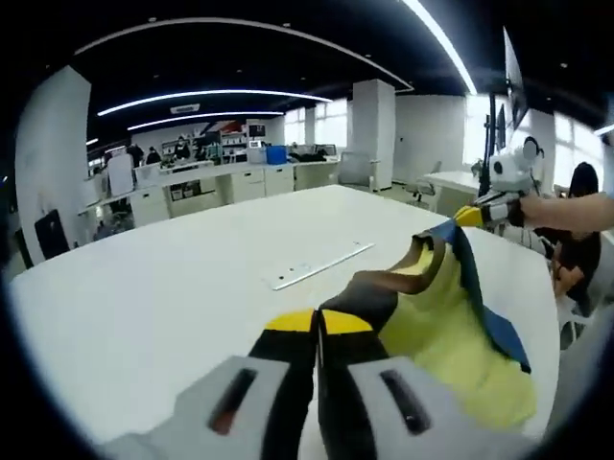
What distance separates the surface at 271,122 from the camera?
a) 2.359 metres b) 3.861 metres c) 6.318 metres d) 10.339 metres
c
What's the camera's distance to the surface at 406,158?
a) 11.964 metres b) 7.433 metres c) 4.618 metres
c
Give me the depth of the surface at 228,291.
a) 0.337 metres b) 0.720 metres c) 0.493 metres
a
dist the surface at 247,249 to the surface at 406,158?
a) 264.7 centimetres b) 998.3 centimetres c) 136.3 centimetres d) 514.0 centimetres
d
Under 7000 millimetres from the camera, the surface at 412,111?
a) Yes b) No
a
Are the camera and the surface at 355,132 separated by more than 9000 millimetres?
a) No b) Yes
a
